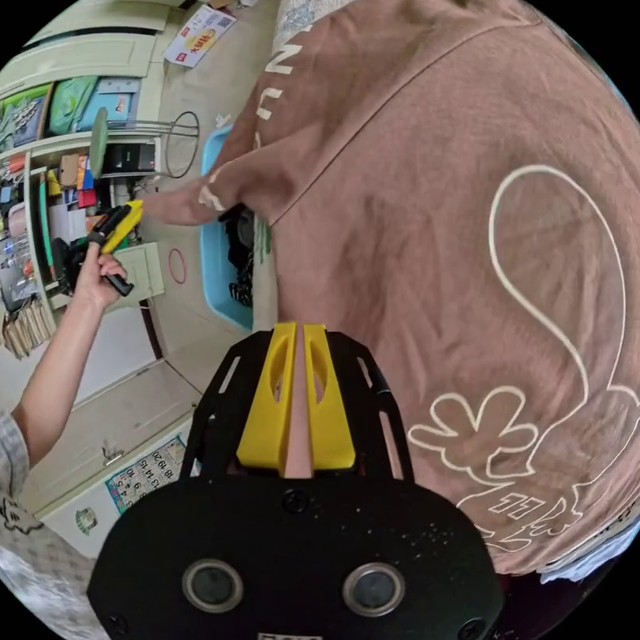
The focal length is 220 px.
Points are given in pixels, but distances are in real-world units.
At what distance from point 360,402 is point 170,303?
1740 millimetres

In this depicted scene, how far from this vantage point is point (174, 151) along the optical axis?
0.84 meters

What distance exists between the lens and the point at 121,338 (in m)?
1.53

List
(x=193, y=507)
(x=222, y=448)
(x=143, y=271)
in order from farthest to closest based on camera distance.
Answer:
(x=143, y=271) > (x=222, y=448) > (x=193, y=507)

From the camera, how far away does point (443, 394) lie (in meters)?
0.12

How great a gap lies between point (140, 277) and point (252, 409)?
1.63m

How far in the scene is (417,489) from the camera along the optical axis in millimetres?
45

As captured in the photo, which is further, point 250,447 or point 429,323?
point 429,323

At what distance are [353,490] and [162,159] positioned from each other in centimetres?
160.9

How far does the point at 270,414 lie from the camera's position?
2.71 inches

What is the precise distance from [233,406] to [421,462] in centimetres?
15.8

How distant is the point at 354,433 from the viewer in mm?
65

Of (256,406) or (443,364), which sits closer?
(256,406)

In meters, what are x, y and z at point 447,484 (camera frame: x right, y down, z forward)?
(0.110, 0.134, 0.137)

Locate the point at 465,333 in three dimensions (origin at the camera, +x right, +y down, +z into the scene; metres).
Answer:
(0.080, 0.006, 0.108)

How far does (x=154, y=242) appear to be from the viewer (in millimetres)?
1188

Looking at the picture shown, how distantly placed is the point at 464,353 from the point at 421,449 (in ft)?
0.28

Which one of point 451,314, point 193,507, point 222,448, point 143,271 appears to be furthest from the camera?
point 143,271

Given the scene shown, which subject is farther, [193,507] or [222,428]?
[222,428]

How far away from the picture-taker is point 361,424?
2.67 inches

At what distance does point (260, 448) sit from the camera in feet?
0.19

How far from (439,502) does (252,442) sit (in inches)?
2.26

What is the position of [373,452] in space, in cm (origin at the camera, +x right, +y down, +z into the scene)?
(1.7, 4.0, 6.0)
